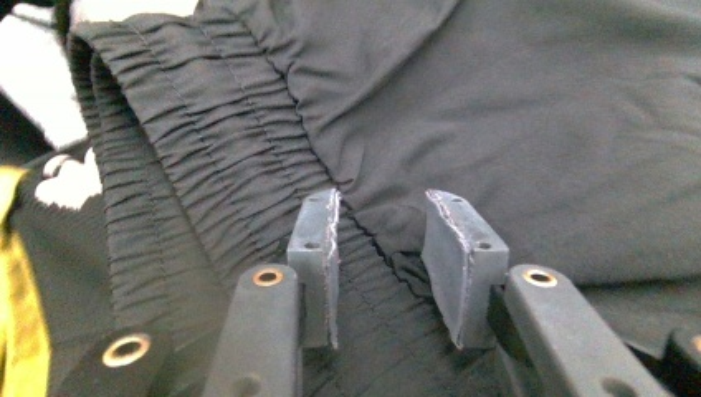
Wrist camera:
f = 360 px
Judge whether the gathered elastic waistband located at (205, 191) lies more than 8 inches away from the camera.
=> No
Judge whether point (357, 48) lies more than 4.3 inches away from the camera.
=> Yes
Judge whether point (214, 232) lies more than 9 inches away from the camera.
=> No
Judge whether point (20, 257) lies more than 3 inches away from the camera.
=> Yes
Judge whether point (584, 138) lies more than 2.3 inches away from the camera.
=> Yes
